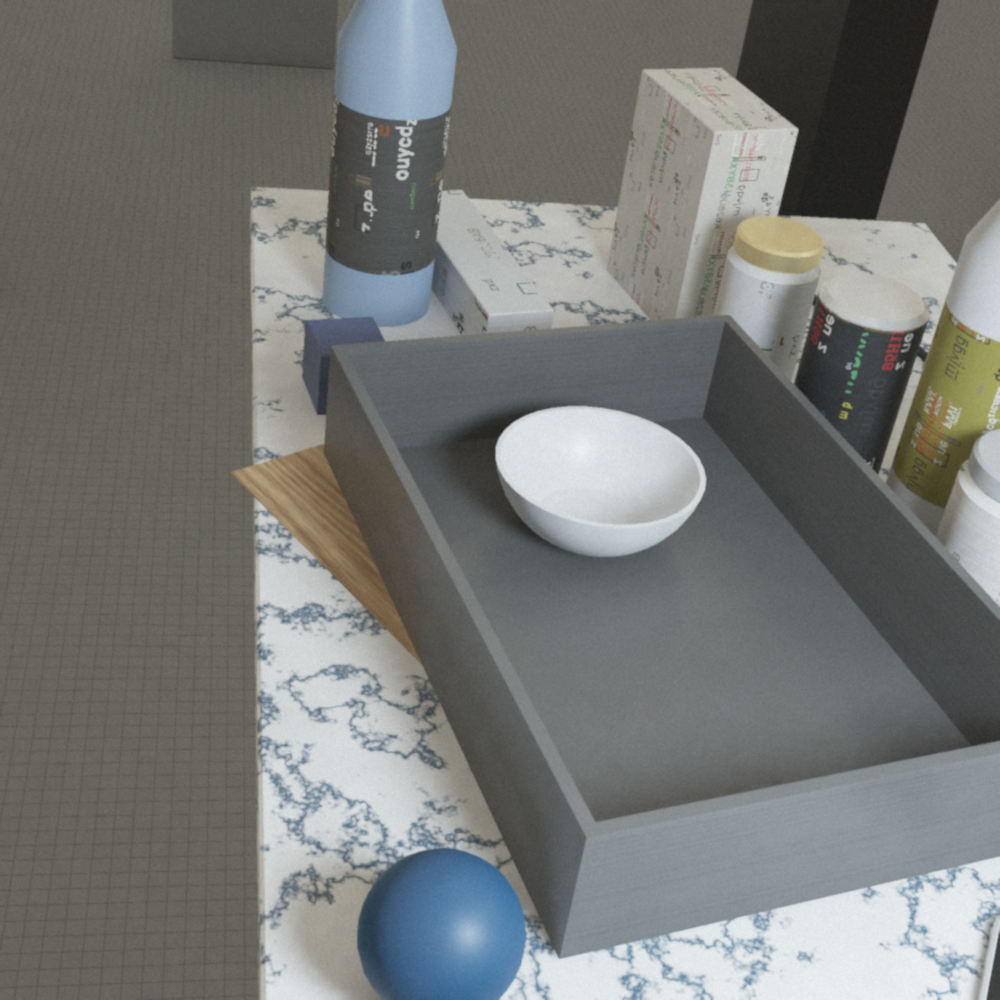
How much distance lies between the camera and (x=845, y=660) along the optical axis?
81.9 centimetres

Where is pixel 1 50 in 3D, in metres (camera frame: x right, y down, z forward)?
(-1.063, -0.959, 3.272)

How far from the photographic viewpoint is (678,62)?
3733 millimetres

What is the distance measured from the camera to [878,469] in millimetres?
960

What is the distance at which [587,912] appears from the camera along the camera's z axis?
629mm

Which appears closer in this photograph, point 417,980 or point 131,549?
point 417,980

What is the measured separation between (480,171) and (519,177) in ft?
0.259

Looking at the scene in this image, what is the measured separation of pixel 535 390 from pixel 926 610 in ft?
0.906

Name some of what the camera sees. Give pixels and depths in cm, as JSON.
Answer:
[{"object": "box", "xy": [693, 186], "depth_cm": 103.0}, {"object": "jar", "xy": [772, 284], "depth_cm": 97.3}]

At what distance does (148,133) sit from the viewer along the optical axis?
3017mm

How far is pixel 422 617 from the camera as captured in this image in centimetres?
77.0

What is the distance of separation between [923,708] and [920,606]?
5.3 cm

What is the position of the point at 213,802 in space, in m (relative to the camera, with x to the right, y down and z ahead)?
(-0.306, 0.323, 1.639)

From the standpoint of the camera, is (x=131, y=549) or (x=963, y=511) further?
(x=131, y=549)

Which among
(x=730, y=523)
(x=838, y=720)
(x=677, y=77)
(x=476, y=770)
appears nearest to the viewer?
(x=476, y=770)

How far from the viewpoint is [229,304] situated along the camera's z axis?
250.9cm

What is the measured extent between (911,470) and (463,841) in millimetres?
366

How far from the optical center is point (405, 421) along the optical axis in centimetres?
92.1
